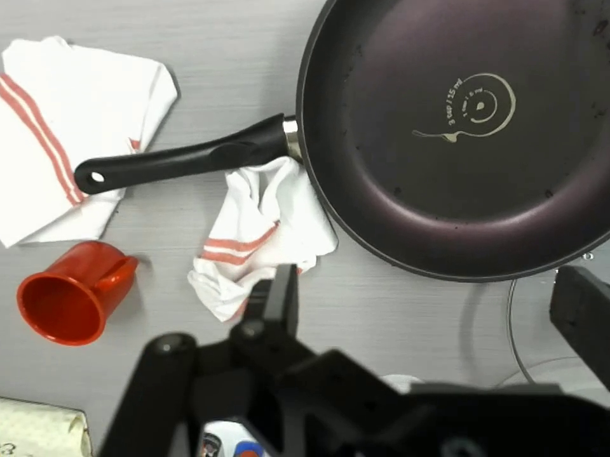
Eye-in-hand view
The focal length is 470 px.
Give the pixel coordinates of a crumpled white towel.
[256, 228]
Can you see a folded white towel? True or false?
True.
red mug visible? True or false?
True.
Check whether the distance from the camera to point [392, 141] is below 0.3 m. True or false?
False.
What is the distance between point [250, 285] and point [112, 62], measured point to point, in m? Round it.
Roughly 0.25 m.
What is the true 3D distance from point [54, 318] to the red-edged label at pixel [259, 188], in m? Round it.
I can't answer that: there isn't a red-edged label in the photo.
